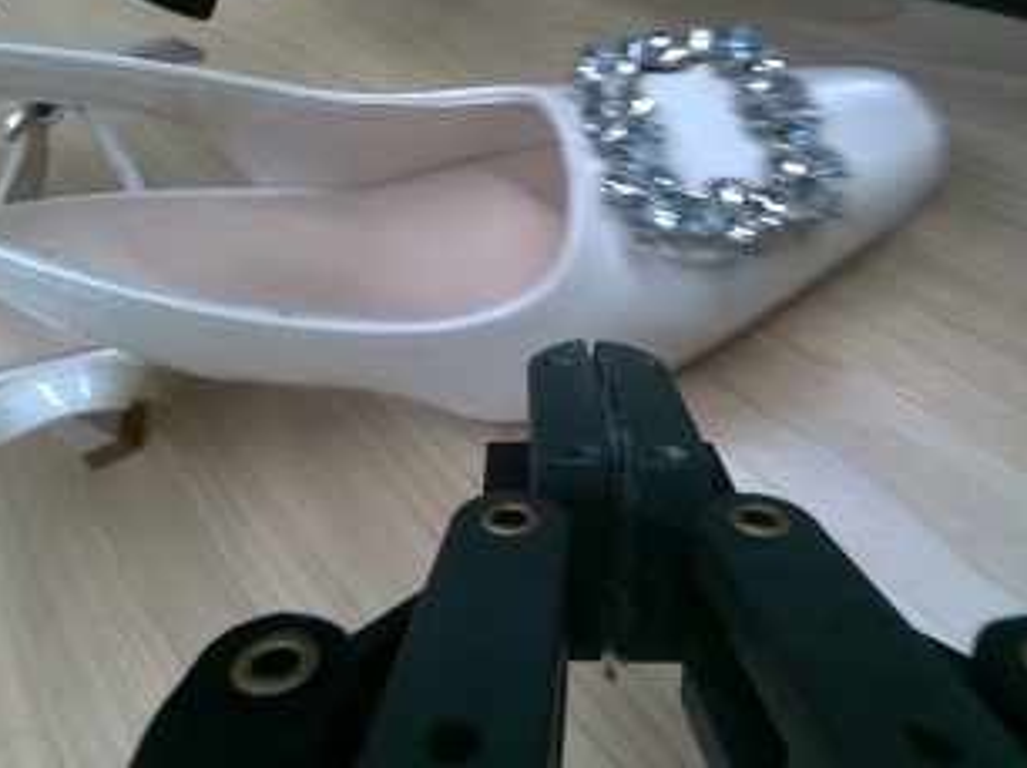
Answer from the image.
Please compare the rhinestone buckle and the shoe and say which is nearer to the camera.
The rhinestone buckle
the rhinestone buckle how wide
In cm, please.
4.1 centimeters
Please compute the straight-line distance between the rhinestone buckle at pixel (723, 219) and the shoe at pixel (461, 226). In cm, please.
6.2 centimeters
